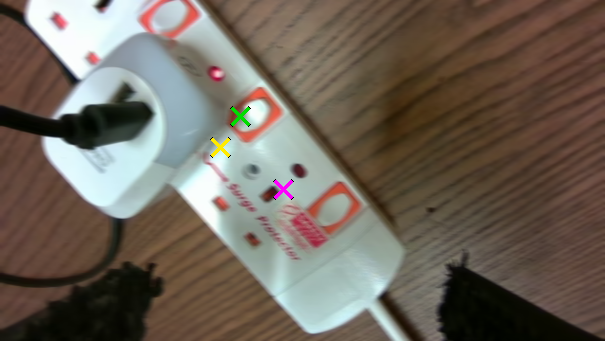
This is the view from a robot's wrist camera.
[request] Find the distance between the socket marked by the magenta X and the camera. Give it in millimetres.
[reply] approximately 138mm
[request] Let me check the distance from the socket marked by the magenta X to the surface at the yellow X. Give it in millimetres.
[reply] approximately 34mm
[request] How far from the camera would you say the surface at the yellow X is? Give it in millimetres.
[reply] approximately 137mm
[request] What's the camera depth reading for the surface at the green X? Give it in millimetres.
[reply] approximately 134mm
